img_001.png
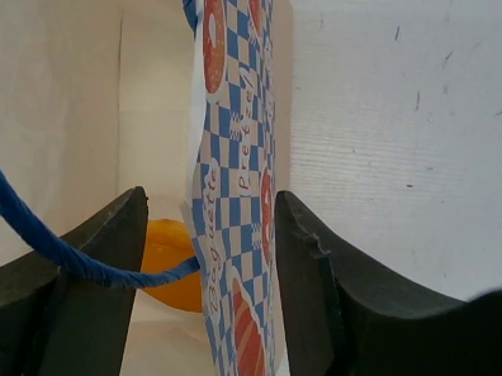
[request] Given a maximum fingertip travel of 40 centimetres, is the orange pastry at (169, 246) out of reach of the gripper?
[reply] No
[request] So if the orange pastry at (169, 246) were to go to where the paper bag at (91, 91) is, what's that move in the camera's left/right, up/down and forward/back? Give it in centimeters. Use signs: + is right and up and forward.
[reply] [-5.8, 11.7, -0.5]
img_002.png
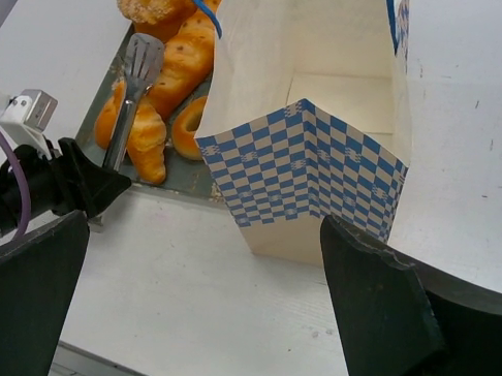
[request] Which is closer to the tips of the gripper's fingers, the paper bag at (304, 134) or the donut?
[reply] paper bag
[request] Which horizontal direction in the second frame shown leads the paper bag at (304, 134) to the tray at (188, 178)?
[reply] left
